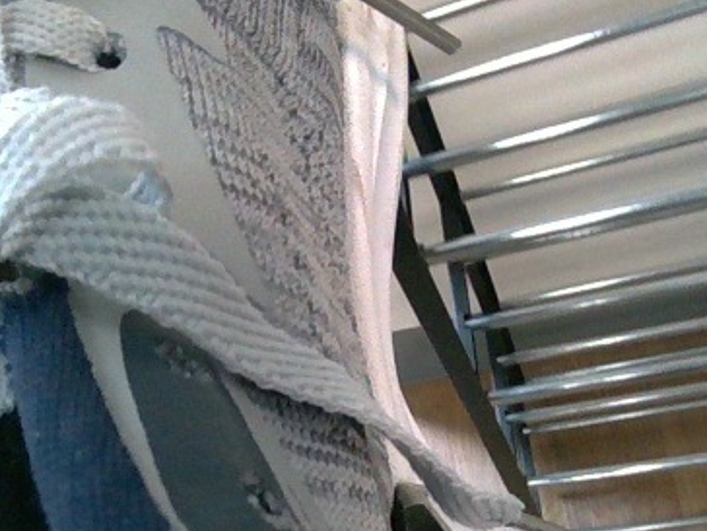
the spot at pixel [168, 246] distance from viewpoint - 6.6 centimeters.
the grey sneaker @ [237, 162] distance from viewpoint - 8.2 centimeters.
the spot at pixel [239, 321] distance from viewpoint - 6.9 centimeters.
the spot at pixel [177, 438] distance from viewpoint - 6.3 centimeters.
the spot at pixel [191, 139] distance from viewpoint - 7.9 centimeters.
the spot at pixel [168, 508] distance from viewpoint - 6.0 centimeters.
